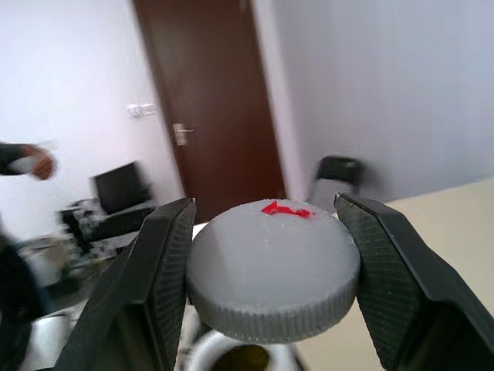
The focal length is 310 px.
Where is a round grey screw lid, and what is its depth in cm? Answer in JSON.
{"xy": [272, 278], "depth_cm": 7.6}
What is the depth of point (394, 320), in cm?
6.7
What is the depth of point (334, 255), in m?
0.080
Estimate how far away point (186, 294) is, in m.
0.082
